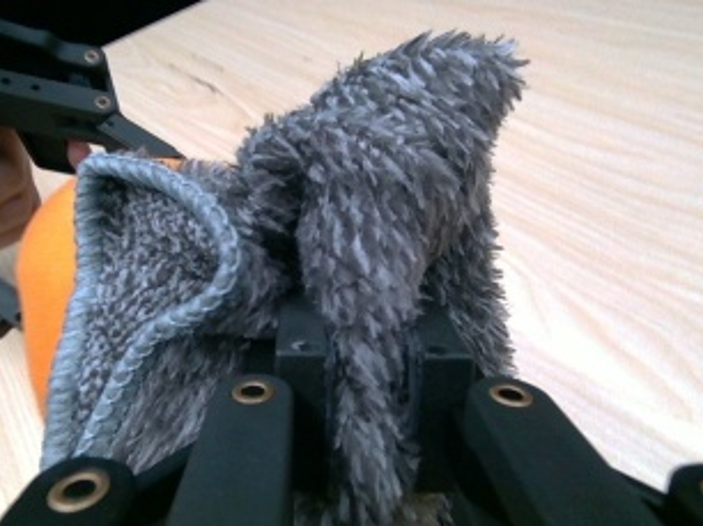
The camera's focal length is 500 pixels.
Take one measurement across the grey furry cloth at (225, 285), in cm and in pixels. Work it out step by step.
Actual span ≈ 8.2 cm
Edge pixels: (76, 279), (499, 296)
Span in the image = √((499 − 76)² + (296 − 279)²) = 423 px
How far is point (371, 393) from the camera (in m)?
0.075
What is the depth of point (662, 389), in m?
0.196
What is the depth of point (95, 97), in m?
0.178
